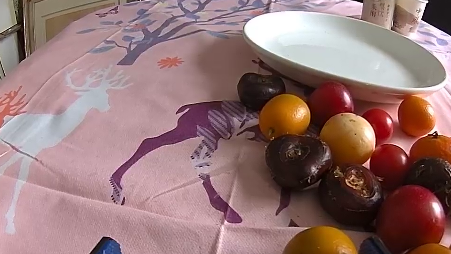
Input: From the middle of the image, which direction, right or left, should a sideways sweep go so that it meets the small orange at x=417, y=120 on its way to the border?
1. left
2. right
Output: 2. right
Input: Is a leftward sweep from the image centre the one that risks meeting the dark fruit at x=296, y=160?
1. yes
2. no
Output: 2. no
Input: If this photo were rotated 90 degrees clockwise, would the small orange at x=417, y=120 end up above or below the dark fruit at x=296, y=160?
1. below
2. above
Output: 1. below
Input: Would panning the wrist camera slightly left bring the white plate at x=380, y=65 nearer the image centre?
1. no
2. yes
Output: 1. no
